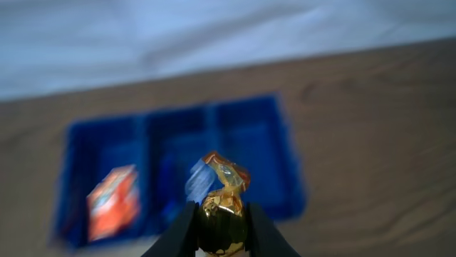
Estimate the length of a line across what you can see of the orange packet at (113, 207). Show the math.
True span ≈ 9.5 cm
Edge pixels: (112, 169), (114, 235)
Apparent span = √((114 − 112)² + (235 − 169)²) = 66 px
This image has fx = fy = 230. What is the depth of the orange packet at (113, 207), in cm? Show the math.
Distance = focal length × true span ÷ apparent span = 230 × 9.5 ÷ 66 = 33.1 cm
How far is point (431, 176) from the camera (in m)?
0.36
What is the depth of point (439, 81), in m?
0.44
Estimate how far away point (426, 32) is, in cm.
46.3
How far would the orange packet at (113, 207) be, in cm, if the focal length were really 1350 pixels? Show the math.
Distance = focal length × true span ÷ apparent span = 1350 × 9.5 ÷ 66 = 194.3 cm
